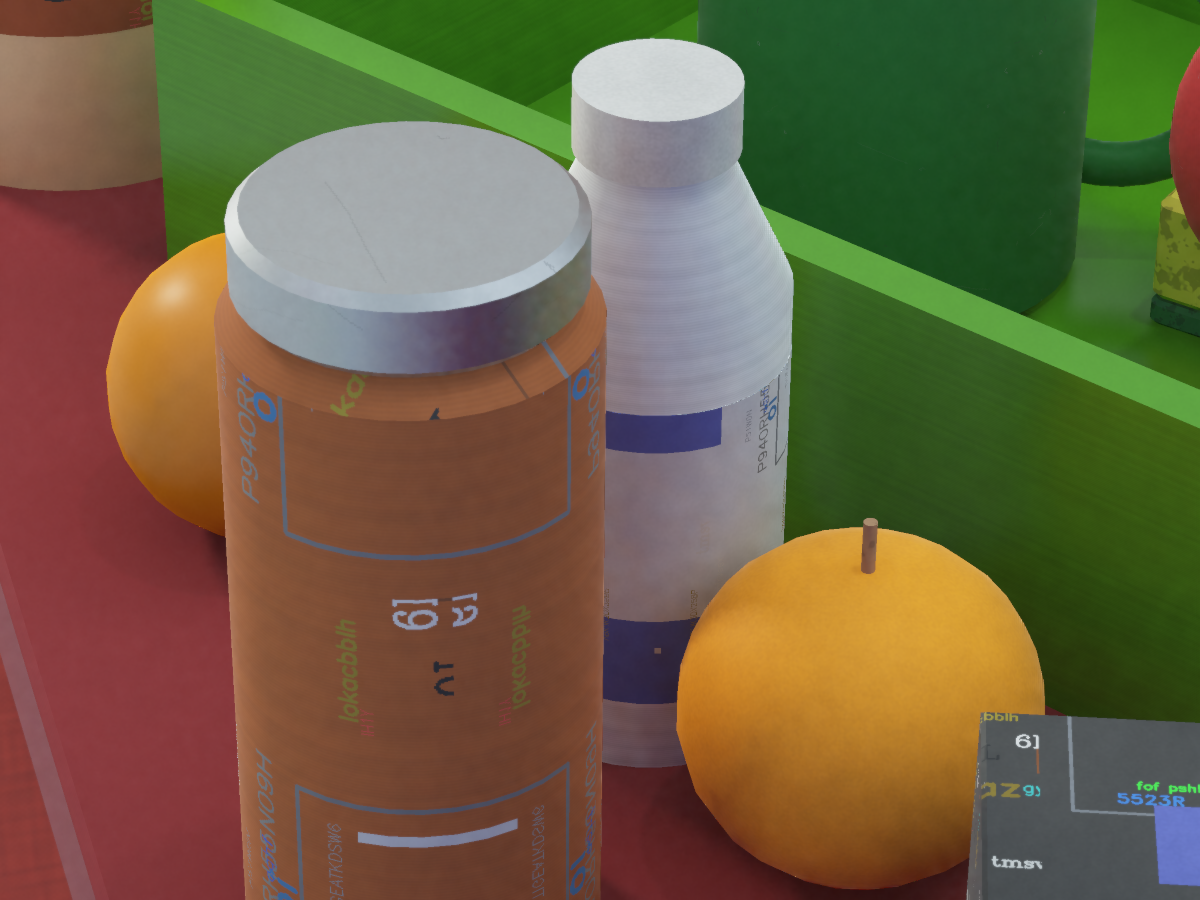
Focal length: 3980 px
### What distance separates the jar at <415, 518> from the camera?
62cm.

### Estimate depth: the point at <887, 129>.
83cm.

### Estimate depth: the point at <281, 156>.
64cm.

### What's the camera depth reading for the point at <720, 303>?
69cm.

